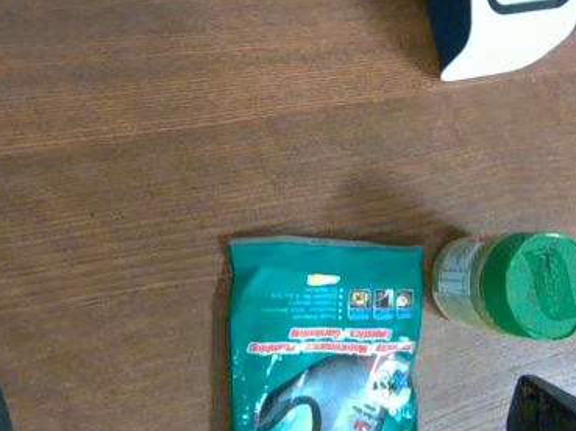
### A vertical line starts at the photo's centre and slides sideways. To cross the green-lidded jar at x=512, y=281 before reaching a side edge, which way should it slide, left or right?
right

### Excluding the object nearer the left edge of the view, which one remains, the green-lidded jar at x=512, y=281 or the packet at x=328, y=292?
the green-lidded jar

